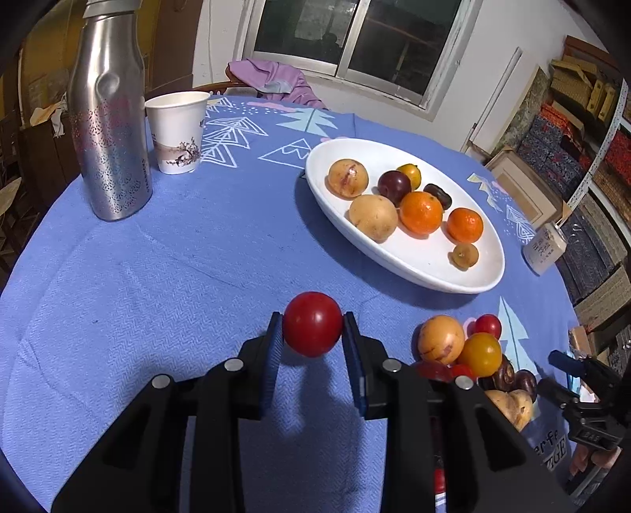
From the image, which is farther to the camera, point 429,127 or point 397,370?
point 429,127

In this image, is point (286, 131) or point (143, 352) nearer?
point (143, 352)

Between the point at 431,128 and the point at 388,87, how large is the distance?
1.183ft

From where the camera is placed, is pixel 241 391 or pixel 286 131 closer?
pixel 241 391

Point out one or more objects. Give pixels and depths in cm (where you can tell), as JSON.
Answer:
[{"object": "steel bottle", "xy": [110, 130]}, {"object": "red tomato", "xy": [312, 324], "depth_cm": 11.1}, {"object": "white plate", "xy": [417, 264]}, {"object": "paper cup", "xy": [177, 130], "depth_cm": 19.1}]

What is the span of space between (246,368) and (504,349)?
10.30 inches

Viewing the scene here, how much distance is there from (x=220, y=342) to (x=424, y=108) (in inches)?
63.26

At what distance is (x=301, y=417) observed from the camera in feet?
0.40

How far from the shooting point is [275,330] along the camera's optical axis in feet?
0.34

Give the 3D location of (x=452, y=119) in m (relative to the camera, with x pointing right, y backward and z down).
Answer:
(0.856, -1.110, -0.856)

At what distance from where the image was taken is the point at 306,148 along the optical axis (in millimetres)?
324

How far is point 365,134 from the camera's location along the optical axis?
0.41 meters

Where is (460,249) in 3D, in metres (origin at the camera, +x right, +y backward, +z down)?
(0.154, -0.218, -0.011)

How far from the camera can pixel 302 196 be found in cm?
25.0

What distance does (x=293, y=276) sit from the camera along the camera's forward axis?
0.18 m

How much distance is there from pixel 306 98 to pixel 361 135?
0.57 m

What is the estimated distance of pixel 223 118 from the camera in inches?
13.32

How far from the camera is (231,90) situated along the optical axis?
0.96 metres
